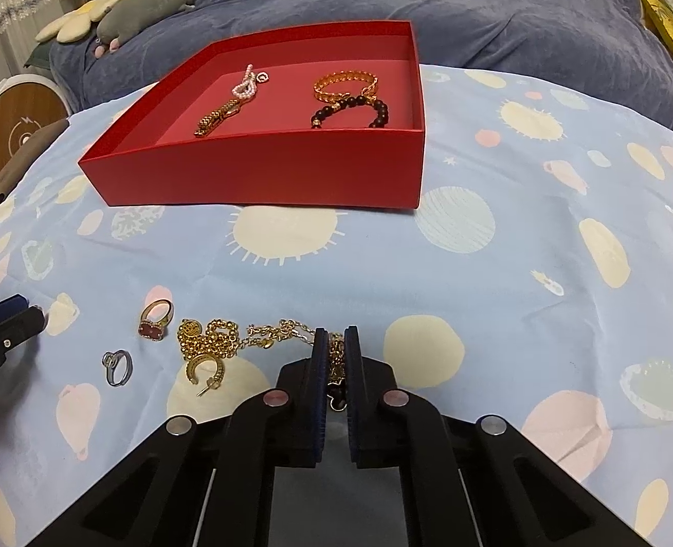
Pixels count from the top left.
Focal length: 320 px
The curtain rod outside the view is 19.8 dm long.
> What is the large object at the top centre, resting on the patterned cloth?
An open red box
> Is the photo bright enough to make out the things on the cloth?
Yes, the scene is lit well enough to see them clearly.
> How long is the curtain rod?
The curtain rod is 19.8 dm long.
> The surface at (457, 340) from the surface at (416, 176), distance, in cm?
7.8 centimeters
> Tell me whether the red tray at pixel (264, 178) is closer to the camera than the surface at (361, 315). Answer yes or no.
no
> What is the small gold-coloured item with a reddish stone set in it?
It is a ring.
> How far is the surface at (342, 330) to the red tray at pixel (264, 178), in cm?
8.9 centimeters
